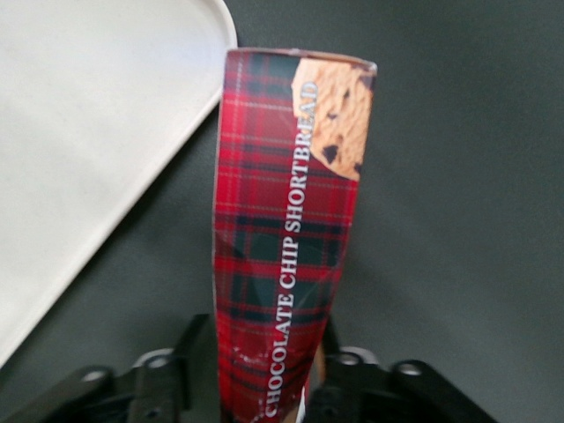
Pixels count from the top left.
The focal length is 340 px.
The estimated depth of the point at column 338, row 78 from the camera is 0.087 m.
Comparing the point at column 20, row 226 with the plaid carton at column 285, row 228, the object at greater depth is the point at column 20, row 226.
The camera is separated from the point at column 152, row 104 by 0.157 m.
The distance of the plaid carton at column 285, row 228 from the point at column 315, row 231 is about 0.008 m.
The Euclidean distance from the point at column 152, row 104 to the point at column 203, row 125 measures 0.024 m.
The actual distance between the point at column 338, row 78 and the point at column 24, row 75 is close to 0.148 m.
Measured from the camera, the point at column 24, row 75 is 0.152 m away.
